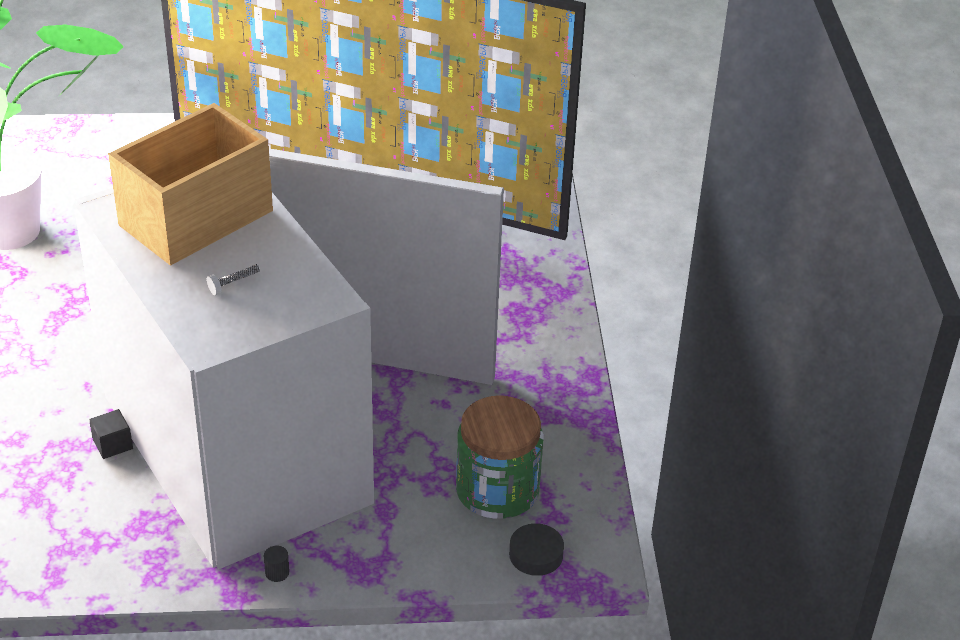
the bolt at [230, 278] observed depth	1.57 metres
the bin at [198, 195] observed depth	1.58 metres
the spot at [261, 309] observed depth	1.56 metres
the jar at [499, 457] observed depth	1.67 metres
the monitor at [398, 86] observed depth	1.90 metres
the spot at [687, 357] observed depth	2.55 metres
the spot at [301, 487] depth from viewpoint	1.66 metres
